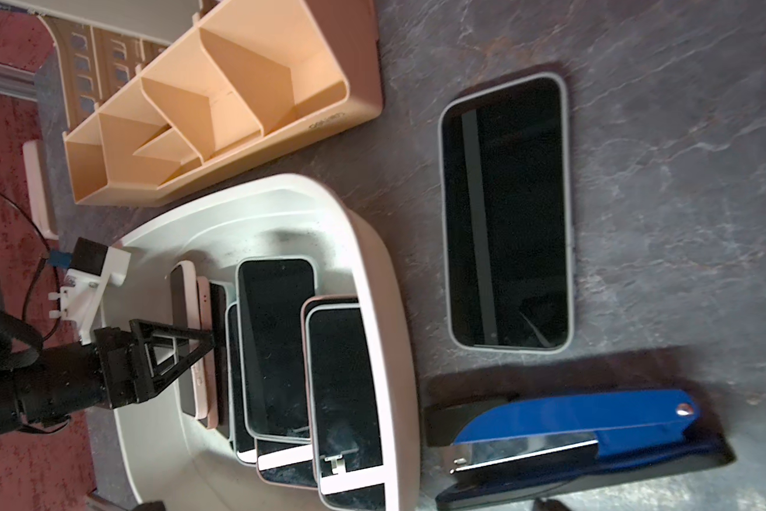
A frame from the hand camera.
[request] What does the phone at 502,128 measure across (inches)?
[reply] about 2.9 in
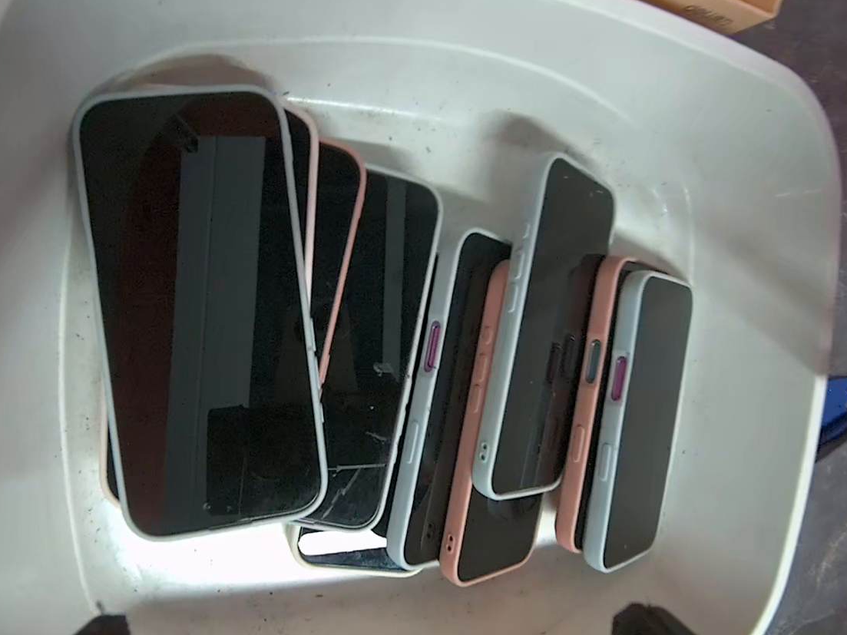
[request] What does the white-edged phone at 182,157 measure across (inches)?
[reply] about 3.0 in
